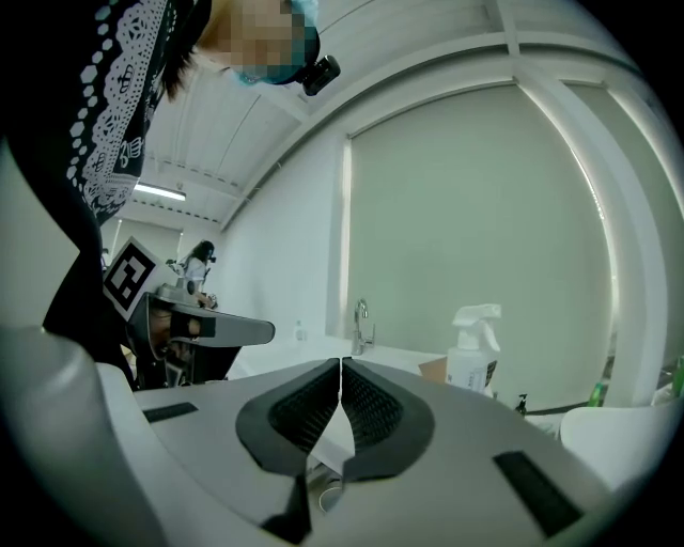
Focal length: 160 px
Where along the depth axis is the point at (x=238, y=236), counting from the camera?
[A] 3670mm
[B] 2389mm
B
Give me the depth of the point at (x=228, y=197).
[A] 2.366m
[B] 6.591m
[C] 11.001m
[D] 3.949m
A
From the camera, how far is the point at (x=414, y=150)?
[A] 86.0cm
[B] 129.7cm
A
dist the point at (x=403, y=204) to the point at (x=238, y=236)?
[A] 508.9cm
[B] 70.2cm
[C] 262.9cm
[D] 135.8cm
C
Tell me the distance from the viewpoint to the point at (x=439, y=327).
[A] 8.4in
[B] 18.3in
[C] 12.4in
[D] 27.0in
D
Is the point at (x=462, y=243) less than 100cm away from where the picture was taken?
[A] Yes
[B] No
A
